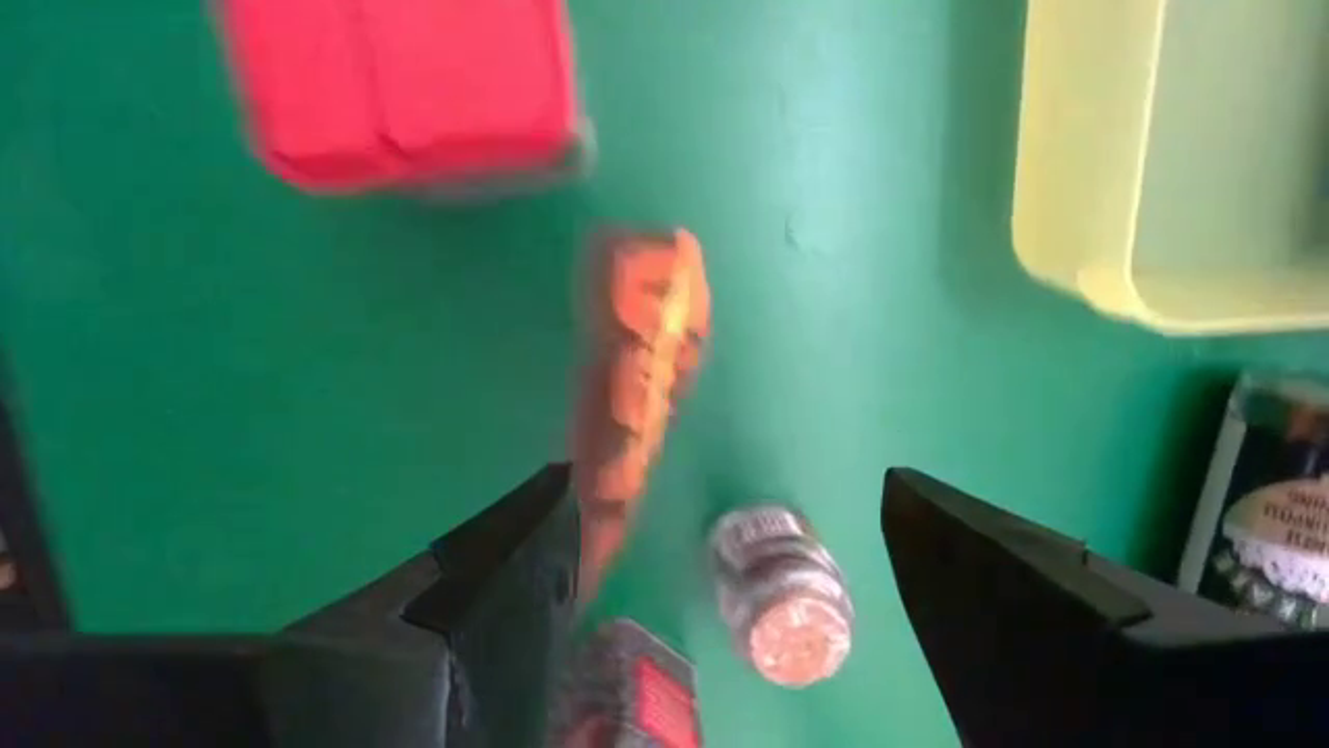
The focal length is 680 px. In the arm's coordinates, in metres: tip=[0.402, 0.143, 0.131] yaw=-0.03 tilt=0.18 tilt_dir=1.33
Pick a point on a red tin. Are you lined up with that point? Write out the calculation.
Red tin: pixel (632, 705)
Where the gripper would land: (689, 361)
Gap right in the picture ≈ -0.021 m
Gap up in the picture ≈ -0.108 m
Picture right, in the arm's axes = (cos(yaw), sin(yaw)) = (cos(-0.03), sin(-0.03)) = (1.000, -0.030)
Picture up, in the arm's axes = (-sin(yaw), cos(yaw)) = (0.030, 1.000)
Move = gap right × picture right + gap up × picture up = -0.021 × (1.000, -0.030) + (-0.108) × (0.030, 1.000) = (-0.024, -0.107) m
Goal = tip + move = (0.402, 0.143) + (-0.024, -0.107) = (0.378, 0.036) m
Distance to move = √((-0.024)² + (-0.107)²) = 0.110 m
Lined up (within 0.02 m)? 0.110 ≥ 0.02, so no
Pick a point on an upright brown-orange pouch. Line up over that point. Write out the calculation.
Upright brown-orange pouch: pixel (632, 395)
Where the gripper would land: (689, 361)
Gap right in the picture ≈ -0.018 m
Gap up in the picture ≈ 0.010 m (measured in the arm's xy plane; from this camera angle, the point appears below the landing spot)
Picture right, in the arm's axes = (cos(yaw), sin(yaw)) = (cos(-0.03), sin(-0.03)) = (1.000, -0.030)
Picture up, in the arm's axes = (-sin(yaw), cos(yaw)) = (0.030, 1.000)
Move = gap right × picture right + gap up × picture up = -0.018 × (1.000, -0.030) + 0.010 × (0.030, 1.000) = (-0.018, 0.011) m
Goal = tip + move = (0.402, 0.143) + (-0.018, 0.011) = (0.384, 0.154) m
Distance to move = √((-0.018)² + 0.011²) = 0.021 m
Lined up already (within 0.02 m)? 0.021 ≥ 0.02, so no
